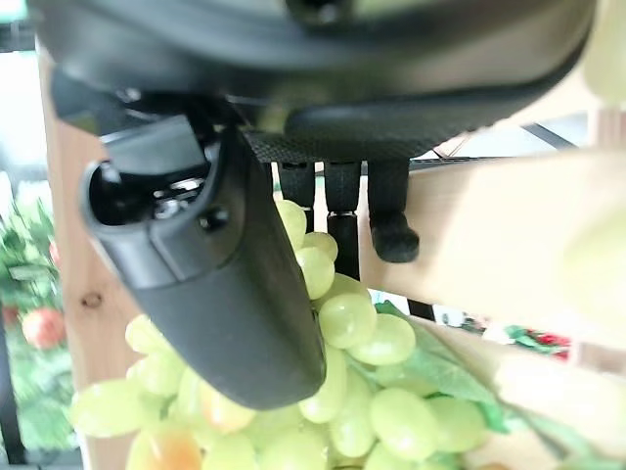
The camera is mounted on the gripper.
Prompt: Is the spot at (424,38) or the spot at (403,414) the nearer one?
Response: spot at (424,38)

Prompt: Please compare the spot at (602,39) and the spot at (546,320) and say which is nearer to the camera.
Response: spot at (602,39)

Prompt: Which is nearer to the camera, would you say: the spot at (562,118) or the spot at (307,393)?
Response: spot at (307,393)

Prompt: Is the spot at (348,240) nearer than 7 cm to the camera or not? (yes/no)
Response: No.

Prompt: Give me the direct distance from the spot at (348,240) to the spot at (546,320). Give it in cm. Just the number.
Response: 8

